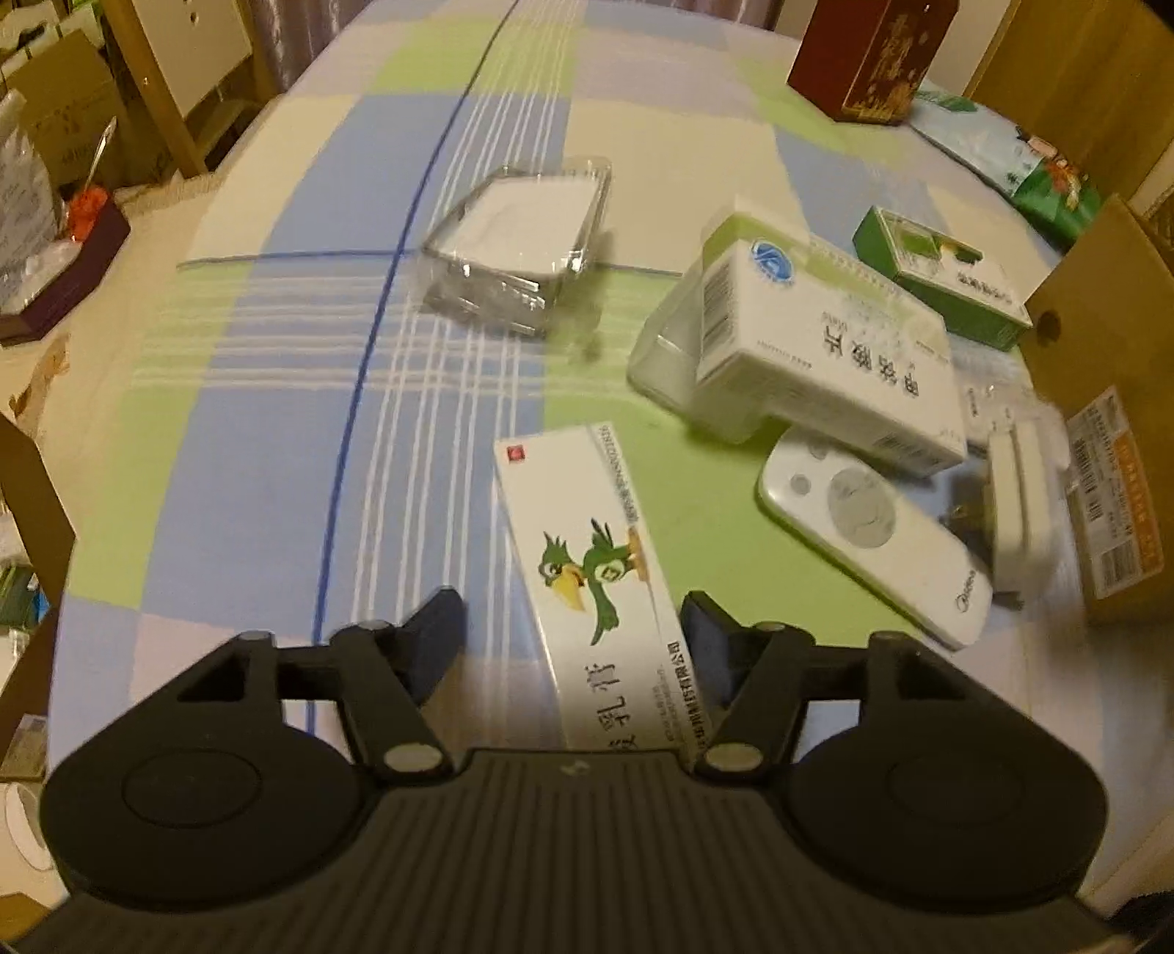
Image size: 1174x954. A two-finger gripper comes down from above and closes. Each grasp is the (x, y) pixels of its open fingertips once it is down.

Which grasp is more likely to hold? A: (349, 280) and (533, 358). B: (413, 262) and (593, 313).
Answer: B

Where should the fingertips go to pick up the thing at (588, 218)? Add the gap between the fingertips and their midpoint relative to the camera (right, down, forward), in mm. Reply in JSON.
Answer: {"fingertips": [[426, 229], [616, 283]], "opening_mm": 89, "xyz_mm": [-25, -91, 219]}

